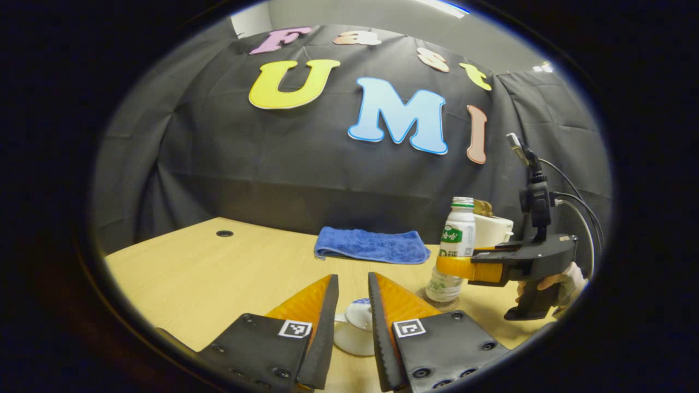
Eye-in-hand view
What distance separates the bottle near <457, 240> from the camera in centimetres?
20.9 cm
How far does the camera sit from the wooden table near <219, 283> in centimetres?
21.8 cm
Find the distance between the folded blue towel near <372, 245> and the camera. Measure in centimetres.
49.5 cm
